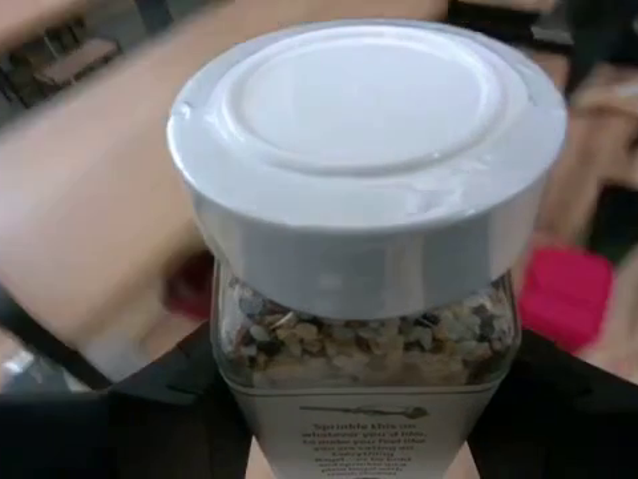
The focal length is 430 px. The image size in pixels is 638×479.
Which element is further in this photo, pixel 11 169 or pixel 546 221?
pixel 546 221

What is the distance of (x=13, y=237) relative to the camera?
0.238 metres

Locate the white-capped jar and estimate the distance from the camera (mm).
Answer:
(366, 313), 56 mm

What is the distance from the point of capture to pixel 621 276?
0.366 m

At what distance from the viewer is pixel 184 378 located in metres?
0.064

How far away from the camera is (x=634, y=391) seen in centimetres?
6.2

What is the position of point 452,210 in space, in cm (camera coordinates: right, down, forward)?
(1.4, -0.3, 4.7)

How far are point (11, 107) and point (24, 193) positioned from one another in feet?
7.835

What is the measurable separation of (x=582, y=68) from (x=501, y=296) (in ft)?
0.934

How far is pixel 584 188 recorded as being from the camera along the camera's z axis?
435mm

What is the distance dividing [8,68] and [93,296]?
9.019 ft

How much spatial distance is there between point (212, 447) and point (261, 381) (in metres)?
0.015

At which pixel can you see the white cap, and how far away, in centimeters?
[366,127], 5.5 centimeters

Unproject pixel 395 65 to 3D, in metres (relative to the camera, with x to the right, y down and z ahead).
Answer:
(0.011, -0.025, 0.063)

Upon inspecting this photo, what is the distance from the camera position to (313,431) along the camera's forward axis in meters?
0.076

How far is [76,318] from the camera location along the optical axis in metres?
0.201

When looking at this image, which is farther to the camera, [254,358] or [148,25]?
[148,25]

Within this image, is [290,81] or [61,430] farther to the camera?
[290,81]

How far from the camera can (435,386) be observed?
0.066 meters
